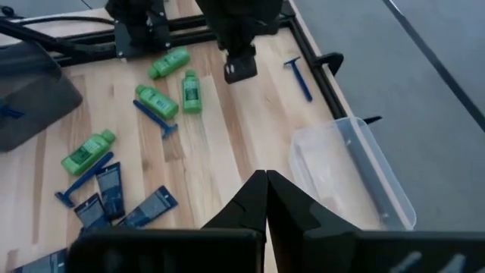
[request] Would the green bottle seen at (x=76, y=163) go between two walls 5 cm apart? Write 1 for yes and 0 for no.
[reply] 1
